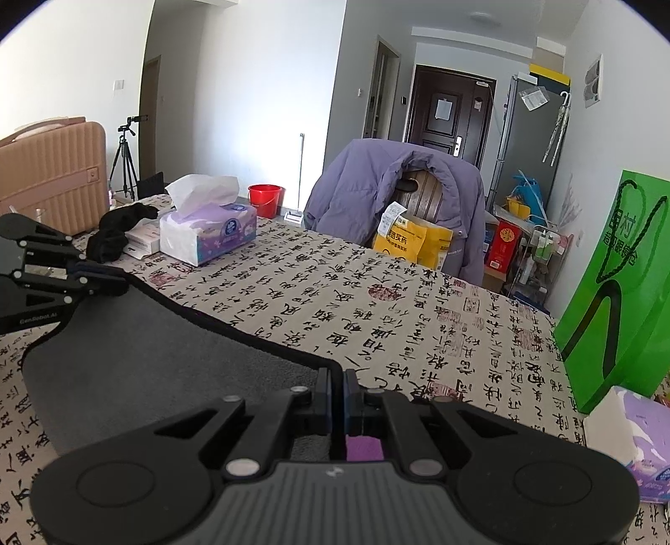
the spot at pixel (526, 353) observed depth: 13.3 inches
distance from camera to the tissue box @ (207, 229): 15.8 inches
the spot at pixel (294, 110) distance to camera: 95.6 inches
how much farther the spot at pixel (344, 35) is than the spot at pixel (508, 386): 65.6 inches
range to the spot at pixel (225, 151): 116.7 inches
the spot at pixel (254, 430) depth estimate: 2.7 inches
